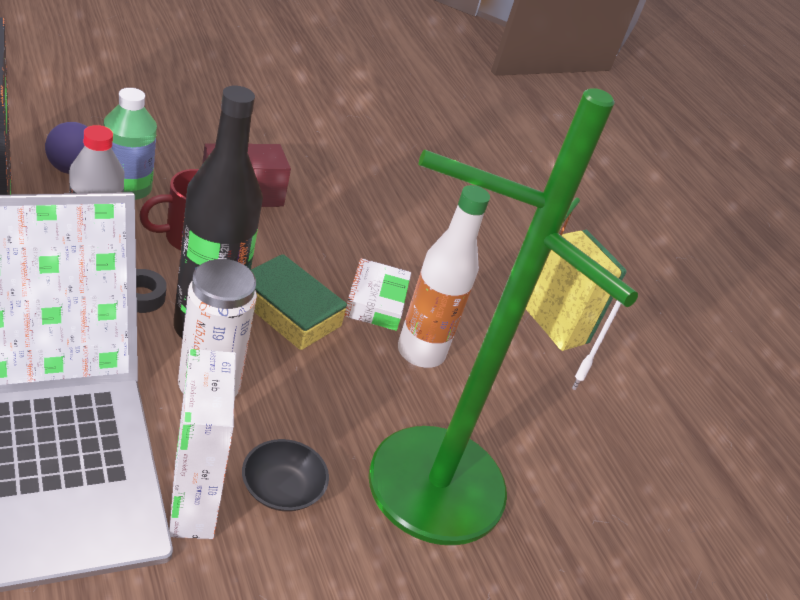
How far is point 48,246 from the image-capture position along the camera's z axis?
89.4 centimetres

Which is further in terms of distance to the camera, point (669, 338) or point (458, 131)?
point (458, 131)

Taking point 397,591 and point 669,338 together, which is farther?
point 669,338

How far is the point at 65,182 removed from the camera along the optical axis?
120.5 centimetres

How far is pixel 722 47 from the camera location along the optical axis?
2.080 meters

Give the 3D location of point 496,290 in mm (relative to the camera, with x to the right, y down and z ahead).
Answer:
(128, -13, 1245)

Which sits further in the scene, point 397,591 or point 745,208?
point 745,208

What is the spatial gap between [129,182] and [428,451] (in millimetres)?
522

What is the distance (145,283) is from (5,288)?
8.46 inches

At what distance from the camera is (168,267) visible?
1.131 m

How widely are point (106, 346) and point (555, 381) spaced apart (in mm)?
523

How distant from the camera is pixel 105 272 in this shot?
924 millimetres

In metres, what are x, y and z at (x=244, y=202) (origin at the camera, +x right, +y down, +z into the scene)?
(-0.154, -0.097, 0.932)

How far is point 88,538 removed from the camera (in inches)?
32.60

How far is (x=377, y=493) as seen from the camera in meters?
0.937

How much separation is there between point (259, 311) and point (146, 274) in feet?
0.446

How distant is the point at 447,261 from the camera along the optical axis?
1.011 metres
